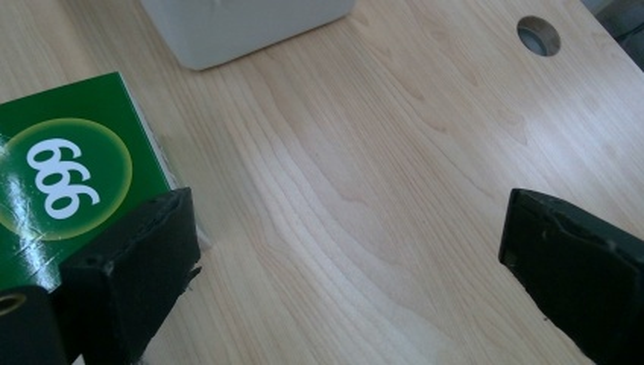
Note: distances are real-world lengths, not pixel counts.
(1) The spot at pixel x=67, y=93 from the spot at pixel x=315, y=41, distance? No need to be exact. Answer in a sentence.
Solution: Going straight from the spot at pixel x=67, y=93 to the spot at pixel x=315, y=41 covers 18 centimetres.
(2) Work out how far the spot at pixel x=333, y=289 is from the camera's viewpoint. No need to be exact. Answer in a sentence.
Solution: The estimated depth of the spot at pixel x=333, y=289 from the camera is 22 centimetres.
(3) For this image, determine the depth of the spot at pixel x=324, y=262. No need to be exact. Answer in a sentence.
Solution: The estimated depth of the spot at pixel x=324, y=262 from the camera is 22 centimetres.
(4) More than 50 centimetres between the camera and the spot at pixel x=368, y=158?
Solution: no
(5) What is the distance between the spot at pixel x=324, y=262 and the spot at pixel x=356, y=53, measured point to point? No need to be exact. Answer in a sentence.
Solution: The distance separating the spot at pixel x=324, y=262 and the spot at pixel x=356, y=53 is roughly 17 centimetres.
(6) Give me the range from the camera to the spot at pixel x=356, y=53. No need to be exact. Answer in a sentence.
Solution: The picture puts the spot at pixel x=356, y=53 at a depth of 28 centimetres.
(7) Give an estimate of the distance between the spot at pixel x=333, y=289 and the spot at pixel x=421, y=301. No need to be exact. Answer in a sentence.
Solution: A string stretched from the spot at pixel x=333, y=289 to the spot at pixel x=421, y=301 would measure 6 centimetres.
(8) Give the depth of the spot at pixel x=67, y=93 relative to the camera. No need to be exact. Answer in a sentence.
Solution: The camera sees the spot at pixel x=67, y=93 at a depth of 15 centimetres.
